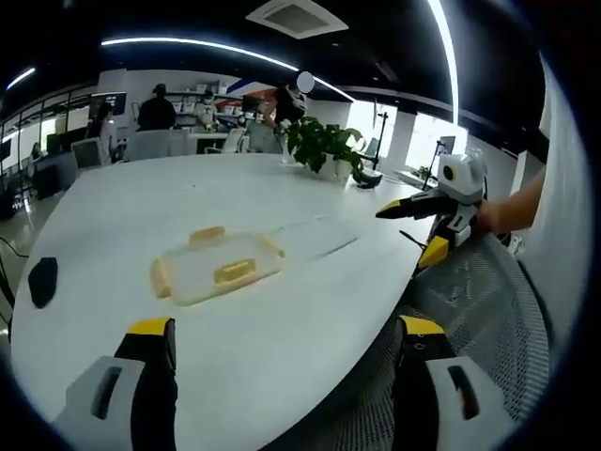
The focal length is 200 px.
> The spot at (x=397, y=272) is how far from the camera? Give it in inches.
13.5
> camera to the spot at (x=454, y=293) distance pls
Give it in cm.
24.3
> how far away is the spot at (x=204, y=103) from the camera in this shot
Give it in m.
4.279
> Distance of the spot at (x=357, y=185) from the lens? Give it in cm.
91.6
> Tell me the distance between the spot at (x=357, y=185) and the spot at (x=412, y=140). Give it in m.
5.123
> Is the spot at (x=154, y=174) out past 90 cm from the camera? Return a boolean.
False
